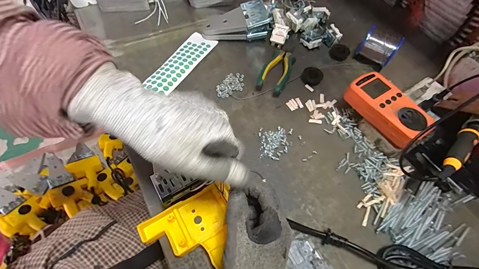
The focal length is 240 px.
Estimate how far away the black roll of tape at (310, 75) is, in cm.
46.4
